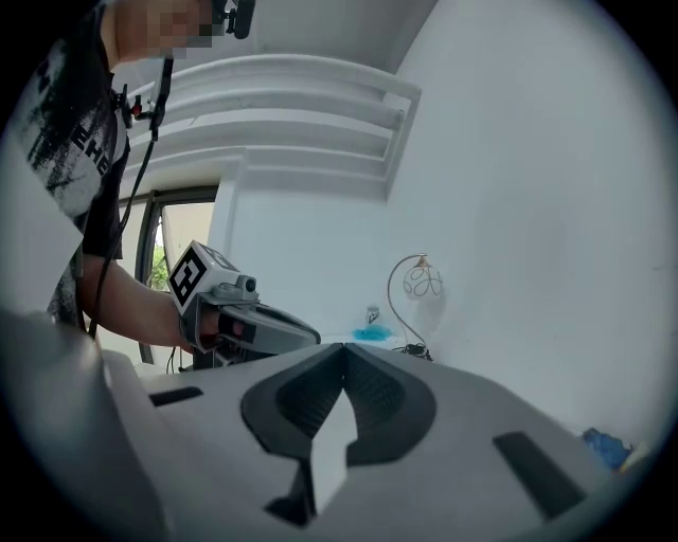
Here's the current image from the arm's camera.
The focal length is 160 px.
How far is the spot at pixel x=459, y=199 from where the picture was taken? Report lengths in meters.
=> 0.429 m
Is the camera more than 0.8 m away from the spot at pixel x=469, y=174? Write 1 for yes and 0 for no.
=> 0
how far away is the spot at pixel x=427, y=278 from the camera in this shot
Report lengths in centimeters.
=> 59.2 cm
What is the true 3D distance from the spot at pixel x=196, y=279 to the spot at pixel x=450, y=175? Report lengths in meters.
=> 0.705 m
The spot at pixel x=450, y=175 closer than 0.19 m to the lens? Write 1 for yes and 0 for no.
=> 0
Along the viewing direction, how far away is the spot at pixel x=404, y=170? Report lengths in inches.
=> 28.9 in
